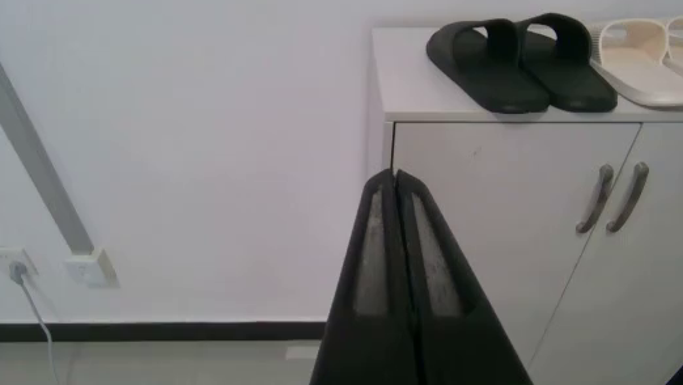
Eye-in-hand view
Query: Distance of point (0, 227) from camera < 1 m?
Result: Yes
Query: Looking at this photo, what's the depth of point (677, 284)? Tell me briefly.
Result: I'd say 0.490 m.
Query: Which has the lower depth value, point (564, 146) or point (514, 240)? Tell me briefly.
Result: Point (564, 146) is closer.
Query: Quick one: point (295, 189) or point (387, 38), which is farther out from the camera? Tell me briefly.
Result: Point (295, 189), it's more distant.
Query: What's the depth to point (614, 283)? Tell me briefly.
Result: It's roughly 0.488 m from the lens.
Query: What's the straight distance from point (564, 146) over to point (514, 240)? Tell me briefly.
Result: Around 0.117 m.
